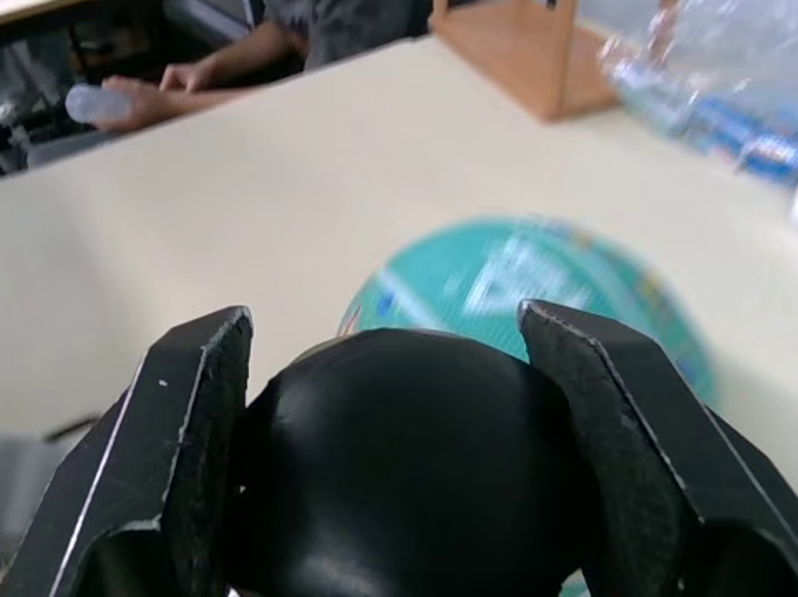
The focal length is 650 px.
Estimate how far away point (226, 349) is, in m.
0.08
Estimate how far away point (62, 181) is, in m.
0.74
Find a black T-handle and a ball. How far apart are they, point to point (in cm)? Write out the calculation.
Black T-handle: at (413, 506), depth: about 6.9 cm
Ball: at (505, 269), depth: about 26.6 cm
Gap in the image plane: about 7.2 cm
Depth gap = 26.6 - 6.9 = 19.7 cm
Straight-line distance = sqrt(gap in the image plane^2 + depth gap^2) = sqrt(7.2^2 + 19.7^2) = 21.0 cm
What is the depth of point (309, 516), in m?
0.07
